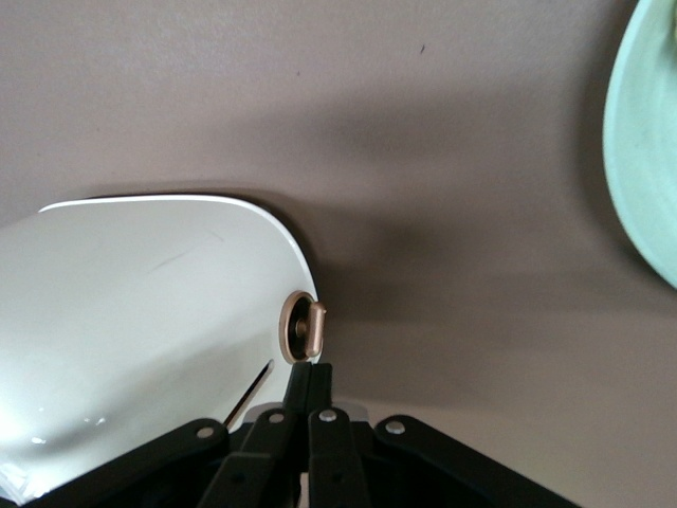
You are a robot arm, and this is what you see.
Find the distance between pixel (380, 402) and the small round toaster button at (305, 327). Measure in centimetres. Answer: 10.1 centimetres
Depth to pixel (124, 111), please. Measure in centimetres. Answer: 24.6 centimetres
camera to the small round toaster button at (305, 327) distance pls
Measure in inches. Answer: 8.8 inches
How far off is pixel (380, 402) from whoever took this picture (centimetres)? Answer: 28.7 centimetres
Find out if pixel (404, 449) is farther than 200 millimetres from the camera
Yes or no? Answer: no
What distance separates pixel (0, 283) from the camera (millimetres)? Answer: 166 millimetres
